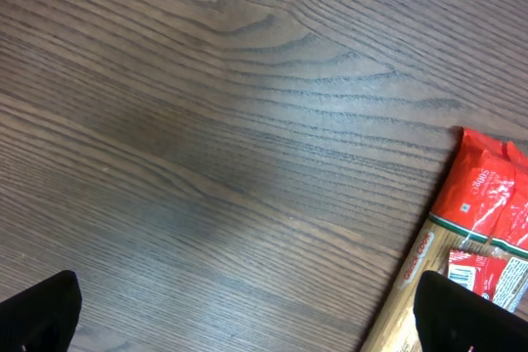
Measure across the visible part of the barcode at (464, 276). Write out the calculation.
Real size ≈ 1.7 cm
Edge pixels: (448, 275), (474, 278)
Apparent size = √((474 − 448)² + (278 − 275)²) = 26 px
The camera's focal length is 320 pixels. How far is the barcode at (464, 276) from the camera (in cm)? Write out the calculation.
Distance = focal length × real size / apparent size = 320 × 1.7 / 26 = 20.9 cm
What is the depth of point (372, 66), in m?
0.221
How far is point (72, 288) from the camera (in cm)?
9.2
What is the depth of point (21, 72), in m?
0.222
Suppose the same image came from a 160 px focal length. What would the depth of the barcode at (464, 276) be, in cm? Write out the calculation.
Distance = focal length × real size / apparent size = 160 × 1.7 / 26 = 10.5 cm
